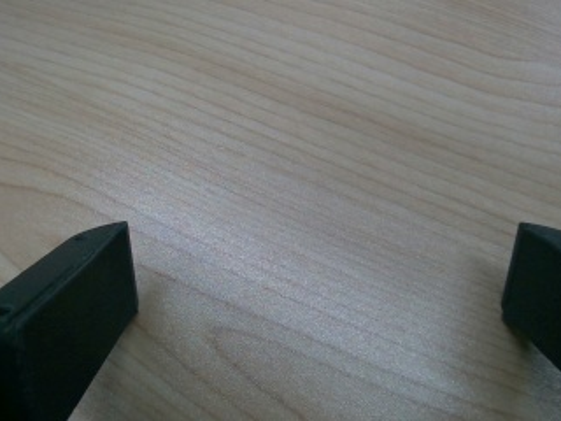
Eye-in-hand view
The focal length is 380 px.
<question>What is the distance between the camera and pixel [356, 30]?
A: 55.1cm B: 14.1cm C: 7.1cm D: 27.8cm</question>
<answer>B</answer>
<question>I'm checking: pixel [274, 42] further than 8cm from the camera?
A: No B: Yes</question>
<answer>B</answer>
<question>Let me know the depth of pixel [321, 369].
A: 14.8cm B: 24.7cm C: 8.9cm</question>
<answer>C</answer>
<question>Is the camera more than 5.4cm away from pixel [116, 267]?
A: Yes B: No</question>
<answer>A</answer>
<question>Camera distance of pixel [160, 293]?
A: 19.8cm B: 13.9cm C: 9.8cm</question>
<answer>C</answer>
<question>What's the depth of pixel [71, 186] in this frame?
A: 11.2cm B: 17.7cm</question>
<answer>A</answer>
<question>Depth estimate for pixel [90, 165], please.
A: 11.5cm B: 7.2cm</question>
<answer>A</answer>
